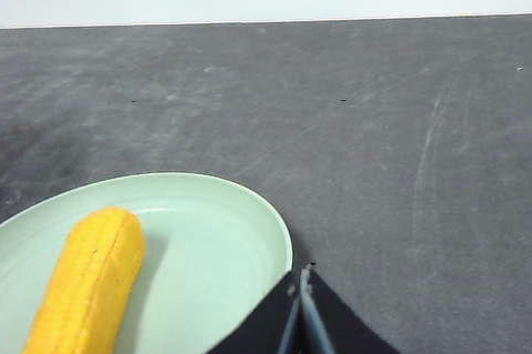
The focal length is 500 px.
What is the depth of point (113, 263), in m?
0.274
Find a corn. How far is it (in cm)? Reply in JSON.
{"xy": [78, 317], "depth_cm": 23.9}
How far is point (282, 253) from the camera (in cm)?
29.4
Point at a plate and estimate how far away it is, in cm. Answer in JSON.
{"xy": [219, 245], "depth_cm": 32.7}
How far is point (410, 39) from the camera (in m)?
0.669
